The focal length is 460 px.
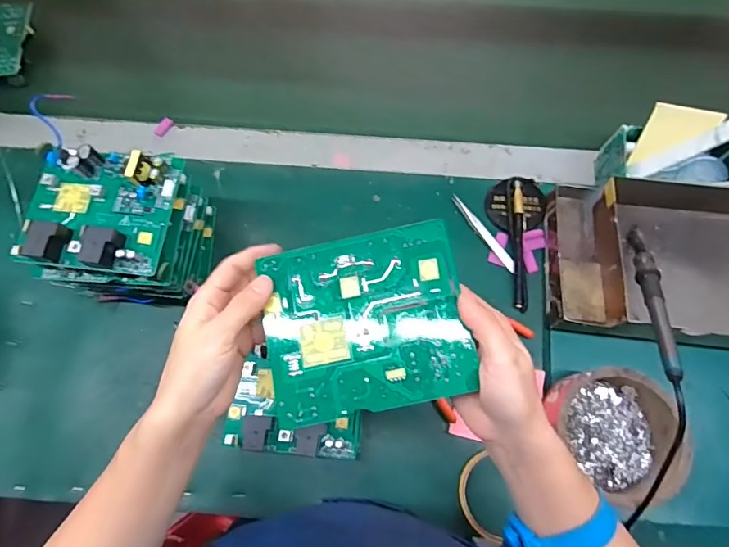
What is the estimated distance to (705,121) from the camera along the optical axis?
1.593 ft

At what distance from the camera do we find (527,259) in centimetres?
52.5

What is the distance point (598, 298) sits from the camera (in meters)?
0.48

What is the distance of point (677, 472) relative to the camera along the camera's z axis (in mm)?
414

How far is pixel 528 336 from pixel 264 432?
0.962 feet

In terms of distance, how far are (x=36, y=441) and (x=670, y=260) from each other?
70.9 centimetres

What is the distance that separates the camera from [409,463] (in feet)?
1.55

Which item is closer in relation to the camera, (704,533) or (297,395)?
(297,395)

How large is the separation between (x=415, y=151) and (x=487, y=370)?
361 millimetres

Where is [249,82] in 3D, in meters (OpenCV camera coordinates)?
(-0.171, -0.285, 0.684)

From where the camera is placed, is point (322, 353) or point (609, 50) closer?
point (322, 353)

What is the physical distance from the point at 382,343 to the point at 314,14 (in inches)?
22.53

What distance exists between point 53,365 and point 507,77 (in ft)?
2.47

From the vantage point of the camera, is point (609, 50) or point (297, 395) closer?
point (297, 395)

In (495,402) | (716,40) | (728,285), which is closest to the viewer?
(495,402)

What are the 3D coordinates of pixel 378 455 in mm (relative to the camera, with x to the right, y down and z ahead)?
(14, 188, 474)

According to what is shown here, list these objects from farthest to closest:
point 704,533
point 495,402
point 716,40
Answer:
point 716,40 > point 704,533 > point 495,402

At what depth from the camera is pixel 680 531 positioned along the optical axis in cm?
45.1

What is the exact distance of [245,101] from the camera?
0.69 metres

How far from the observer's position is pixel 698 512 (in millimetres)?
455

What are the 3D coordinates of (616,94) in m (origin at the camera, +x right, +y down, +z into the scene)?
(0.433, -0.308, 0.790)

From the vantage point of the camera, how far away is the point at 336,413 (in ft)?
0.95

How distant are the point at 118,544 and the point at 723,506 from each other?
54.1cm
